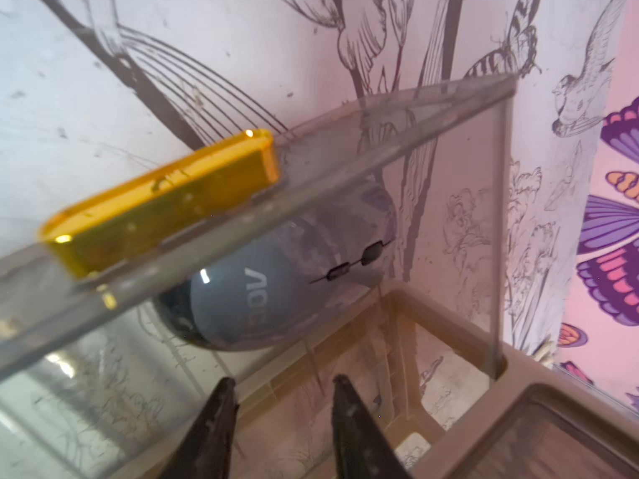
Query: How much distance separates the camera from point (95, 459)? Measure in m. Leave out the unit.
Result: 0.124
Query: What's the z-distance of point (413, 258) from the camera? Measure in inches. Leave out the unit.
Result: 8.5
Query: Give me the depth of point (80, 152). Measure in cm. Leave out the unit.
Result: 8.5
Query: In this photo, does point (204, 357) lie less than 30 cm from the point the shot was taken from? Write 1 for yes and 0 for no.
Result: 1
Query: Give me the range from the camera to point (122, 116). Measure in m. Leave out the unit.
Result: 0.089
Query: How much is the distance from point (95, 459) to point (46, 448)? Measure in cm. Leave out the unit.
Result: 2.3
